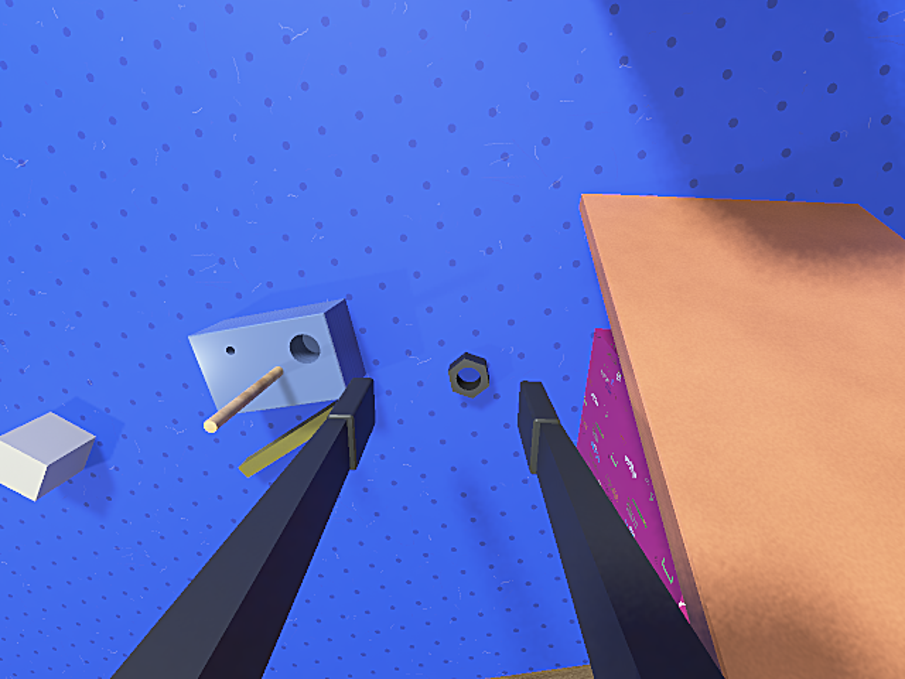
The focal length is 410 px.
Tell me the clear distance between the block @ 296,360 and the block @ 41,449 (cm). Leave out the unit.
11
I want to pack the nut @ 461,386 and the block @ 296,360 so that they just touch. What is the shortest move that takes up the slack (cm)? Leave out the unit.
5
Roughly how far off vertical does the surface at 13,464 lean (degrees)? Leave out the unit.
90
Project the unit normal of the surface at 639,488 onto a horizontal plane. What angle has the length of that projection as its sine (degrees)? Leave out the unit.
90
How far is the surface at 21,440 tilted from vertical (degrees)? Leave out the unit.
0
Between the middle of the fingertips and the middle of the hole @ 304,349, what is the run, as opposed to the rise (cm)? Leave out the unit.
7
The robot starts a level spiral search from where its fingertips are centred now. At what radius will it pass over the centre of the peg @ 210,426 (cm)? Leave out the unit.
8
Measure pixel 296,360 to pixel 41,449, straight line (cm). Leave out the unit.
17
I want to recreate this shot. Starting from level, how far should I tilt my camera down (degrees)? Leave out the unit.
71
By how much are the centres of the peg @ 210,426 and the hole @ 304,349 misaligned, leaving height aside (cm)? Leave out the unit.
2
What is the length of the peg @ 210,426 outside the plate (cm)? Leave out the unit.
5
